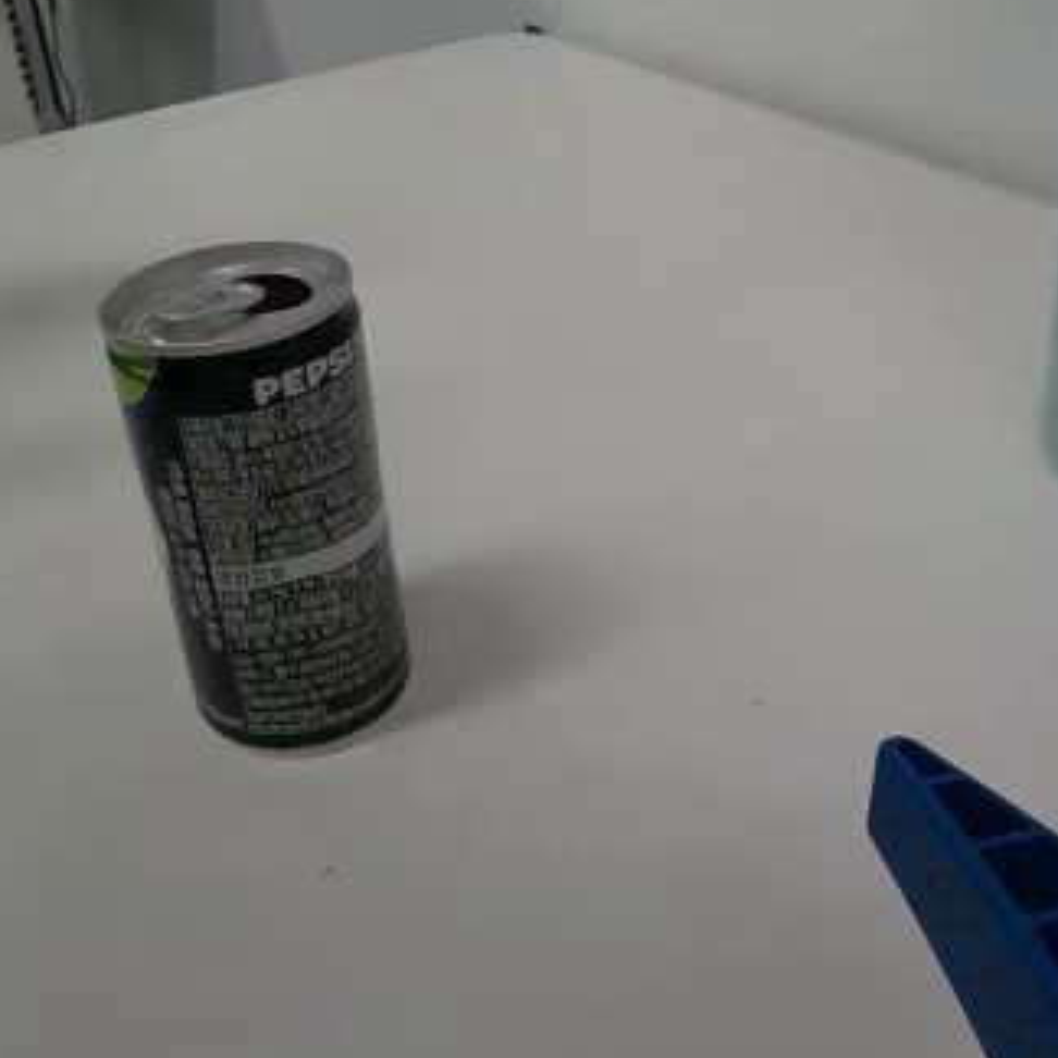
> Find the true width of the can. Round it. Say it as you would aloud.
Five centimetres
